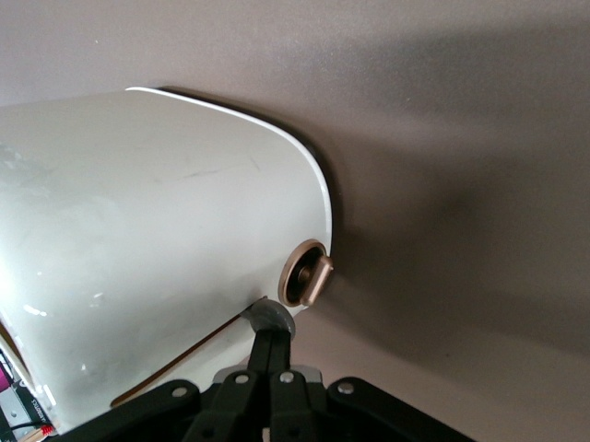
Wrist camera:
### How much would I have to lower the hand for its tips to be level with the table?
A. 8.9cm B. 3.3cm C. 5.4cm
A

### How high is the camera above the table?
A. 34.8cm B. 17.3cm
B

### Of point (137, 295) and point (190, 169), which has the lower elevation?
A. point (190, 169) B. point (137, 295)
A

